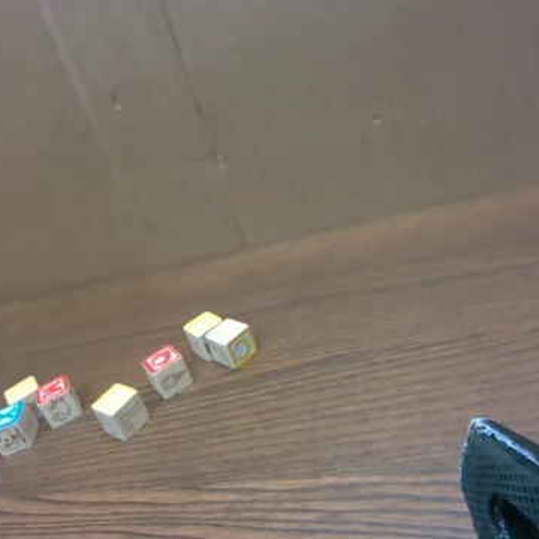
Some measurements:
Input: Compute the distance from the fingertips to the pale wooden block at (120, 410).
A) 109.9 cm
B) 58.9 cm
C) 31.5 cm
D) 205.3 cm
Output: C
